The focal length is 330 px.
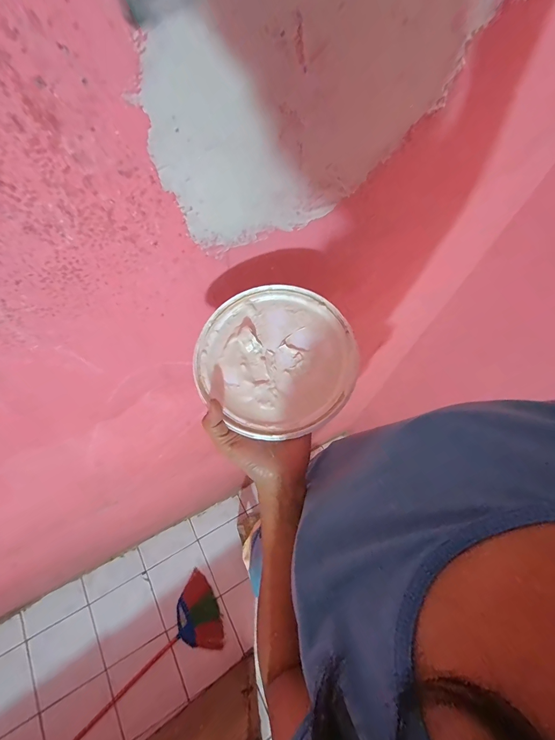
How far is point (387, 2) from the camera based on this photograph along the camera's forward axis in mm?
293

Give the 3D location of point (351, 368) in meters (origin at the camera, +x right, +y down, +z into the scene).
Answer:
(0.081, -0.002, 0.363)

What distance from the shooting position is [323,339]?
0.375 metres

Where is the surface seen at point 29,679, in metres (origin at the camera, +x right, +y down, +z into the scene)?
(-1.290, 1.608, 1.724)

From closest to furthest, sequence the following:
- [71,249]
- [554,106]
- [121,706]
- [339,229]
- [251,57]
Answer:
[251,57] → [71,249] → [339,229] → [554,106] → [121,706]

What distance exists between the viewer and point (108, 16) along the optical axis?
222mm

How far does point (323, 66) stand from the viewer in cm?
31.4

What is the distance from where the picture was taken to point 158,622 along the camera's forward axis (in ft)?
6.026

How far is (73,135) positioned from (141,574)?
2.242 meters

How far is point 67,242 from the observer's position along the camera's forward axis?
13.12 inches

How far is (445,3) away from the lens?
326 millimetres

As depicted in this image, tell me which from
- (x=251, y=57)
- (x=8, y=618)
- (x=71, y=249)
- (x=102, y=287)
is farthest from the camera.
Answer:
(x=8, y=618)

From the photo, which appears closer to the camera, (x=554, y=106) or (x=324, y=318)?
(x=324, y=318)

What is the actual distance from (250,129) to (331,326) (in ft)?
0.706

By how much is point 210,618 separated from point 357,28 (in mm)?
2335

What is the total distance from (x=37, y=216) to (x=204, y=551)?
2.111m

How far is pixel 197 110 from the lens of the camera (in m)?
0.293

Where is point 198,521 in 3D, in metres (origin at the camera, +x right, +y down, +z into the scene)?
(-0.486, 0.933, 2.049)

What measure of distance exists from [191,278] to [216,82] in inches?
8.65

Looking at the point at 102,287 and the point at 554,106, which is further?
the point at 554,106

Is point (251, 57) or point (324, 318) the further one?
point (324, 318)

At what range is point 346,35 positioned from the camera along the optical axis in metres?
0.300

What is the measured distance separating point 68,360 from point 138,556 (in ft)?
6.345
